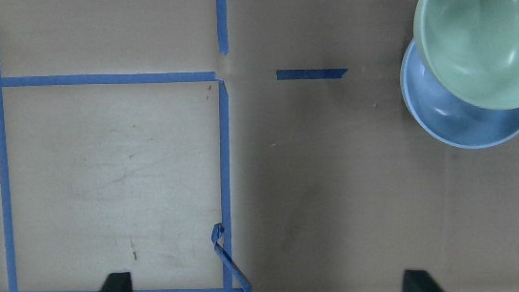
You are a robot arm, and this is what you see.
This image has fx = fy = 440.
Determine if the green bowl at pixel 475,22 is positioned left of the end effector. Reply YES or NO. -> NO
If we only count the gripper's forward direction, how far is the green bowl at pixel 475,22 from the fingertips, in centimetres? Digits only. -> 24.7
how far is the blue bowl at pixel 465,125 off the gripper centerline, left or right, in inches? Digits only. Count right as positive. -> 8.4
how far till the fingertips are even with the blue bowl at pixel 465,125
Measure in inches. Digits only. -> 10.9
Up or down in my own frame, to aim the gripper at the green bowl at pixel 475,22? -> up
